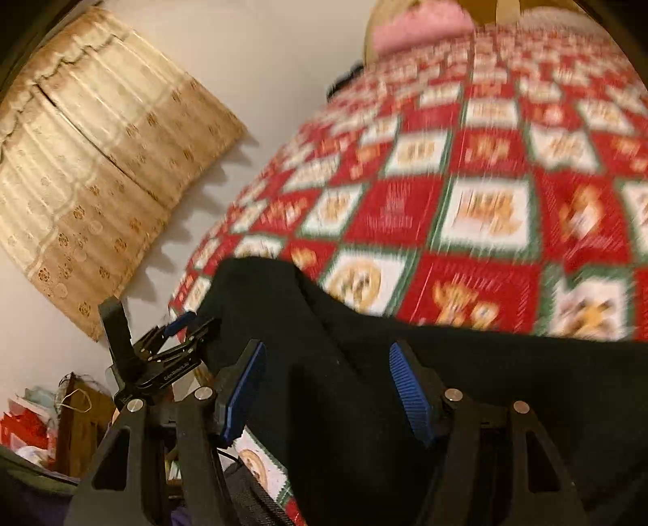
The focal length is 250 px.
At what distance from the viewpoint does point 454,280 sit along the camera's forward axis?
160mm

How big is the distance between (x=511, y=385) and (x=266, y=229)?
1.272ft

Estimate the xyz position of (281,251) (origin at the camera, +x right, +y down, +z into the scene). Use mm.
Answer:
(-61, -38, 328)

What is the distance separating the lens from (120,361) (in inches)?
6.99

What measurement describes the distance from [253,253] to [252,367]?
0.306 metres

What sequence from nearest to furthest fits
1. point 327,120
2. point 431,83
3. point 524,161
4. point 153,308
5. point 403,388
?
point 403,388, point 524,161, point 431,83, point 327,120, point 153,308

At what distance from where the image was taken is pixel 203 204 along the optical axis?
130.2 cm

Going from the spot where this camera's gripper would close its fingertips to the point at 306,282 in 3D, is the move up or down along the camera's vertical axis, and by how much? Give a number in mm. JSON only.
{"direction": "up", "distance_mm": 33}

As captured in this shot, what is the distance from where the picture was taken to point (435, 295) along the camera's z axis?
0.163 meters

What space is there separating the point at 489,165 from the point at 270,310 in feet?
0.868

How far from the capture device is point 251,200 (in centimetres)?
55.0

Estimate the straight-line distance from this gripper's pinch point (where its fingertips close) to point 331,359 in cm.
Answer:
5.0

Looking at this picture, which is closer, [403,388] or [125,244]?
[403,388]

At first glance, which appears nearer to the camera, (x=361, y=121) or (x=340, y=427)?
(x=340, y=427)

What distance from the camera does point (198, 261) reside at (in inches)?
21.56

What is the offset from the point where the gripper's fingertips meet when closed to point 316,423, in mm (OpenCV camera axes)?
(-8, 59, 16)

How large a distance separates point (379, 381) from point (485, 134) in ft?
0.934

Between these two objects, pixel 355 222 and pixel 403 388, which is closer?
pixel 403 388

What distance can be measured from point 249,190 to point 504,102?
1.999ft

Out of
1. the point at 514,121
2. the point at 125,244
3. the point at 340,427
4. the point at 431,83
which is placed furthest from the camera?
the point at 125,244

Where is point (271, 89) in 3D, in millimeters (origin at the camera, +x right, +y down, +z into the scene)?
(-402, -1369, 1384)

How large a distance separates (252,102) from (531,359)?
6.100ft

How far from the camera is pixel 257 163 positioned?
1.470 meters

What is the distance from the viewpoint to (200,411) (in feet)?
0.206

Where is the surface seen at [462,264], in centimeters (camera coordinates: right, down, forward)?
(9.9, -1.1, 16.3)

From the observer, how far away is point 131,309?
109.6 centimetres

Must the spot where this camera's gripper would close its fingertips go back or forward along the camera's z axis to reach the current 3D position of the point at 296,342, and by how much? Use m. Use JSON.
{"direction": "forward", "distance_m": 0.071}
